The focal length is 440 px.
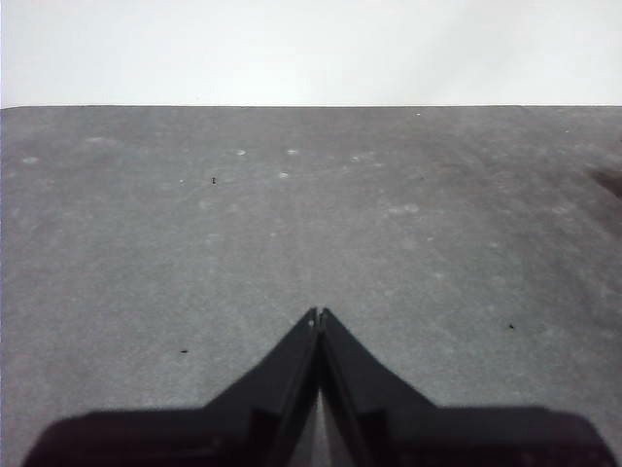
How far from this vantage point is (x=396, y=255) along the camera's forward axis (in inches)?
14.75

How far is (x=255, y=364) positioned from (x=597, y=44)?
0.775 m

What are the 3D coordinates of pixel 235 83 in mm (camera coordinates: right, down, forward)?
(-129, -236, 692)

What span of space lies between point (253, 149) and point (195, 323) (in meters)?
0.315

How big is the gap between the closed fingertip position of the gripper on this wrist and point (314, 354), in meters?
0.024

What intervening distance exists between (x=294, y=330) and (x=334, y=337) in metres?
0.011

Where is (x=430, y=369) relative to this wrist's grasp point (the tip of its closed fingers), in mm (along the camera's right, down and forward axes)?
(68, 56, 139)

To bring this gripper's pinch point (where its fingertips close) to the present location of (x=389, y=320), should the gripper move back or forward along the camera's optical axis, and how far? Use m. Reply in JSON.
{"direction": "forward", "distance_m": 0.174}

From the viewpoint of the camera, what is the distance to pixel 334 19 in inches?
26.01

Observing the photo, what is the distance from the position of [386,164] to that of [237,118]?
25.6 centimetres

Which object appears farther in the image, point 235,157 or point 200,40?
point 200,40

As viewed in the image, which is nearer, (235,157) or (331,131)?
(235,157)

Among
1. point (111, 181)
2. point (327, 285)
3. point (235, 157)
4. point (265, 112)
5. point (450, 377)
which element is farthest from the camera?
point (265, 112)

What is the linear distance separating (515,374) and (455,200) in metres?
0.227

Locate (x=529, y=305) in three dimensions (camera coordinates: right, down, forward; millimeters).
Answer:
(154, 52, 325)

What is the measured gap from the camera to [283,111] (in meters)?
0.698

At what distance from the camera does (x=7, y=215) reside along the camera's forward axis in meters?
0.408

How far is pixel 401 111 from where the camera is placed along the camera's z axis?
0.719 m

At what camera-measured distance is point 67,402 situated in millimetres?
243

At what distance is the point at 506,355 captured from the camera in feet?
0.930

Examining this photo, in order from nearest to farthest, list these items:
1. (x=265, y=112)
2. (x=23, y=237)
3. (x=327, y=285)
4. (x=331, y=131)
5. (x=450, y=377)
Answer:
(x=450, y=377)
(x=327, y=285)
(x=23, y=237)
(x=331, y=131)
(x=265, y=112)

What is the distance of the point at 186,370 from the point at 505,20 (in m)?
0.696

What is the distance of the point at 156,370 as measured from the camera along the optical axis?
265 millimetres

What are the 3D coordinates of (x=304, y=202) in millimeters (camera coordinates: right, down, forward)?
(-14, -32, 448)

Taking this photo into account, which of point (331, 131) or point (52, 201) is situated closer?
point (52, 201)

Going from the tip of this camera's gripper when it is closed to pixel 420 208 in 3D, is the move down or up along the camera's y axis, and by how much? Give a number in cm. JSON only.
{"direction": "up", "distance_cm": 5.3}

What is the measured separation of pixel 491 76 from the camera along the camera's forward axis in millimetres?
731
